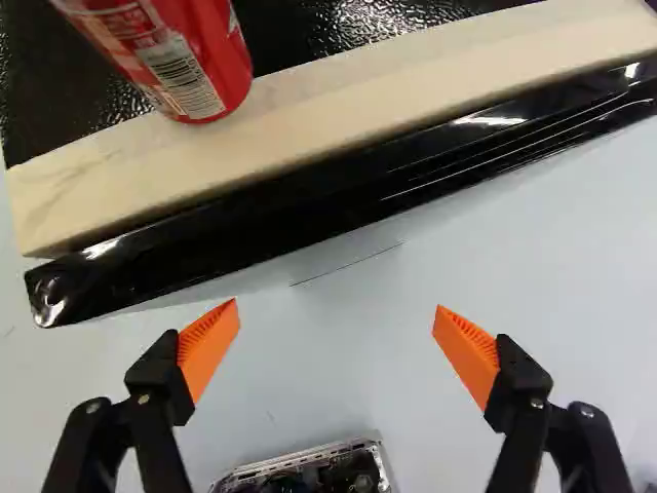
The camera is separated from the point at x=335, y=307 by 0.916 m.
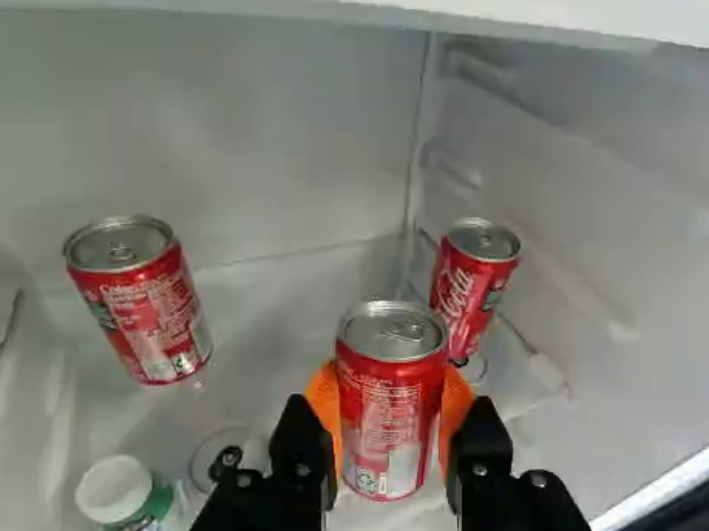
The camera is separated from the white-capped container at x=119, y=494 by 0.236 m.
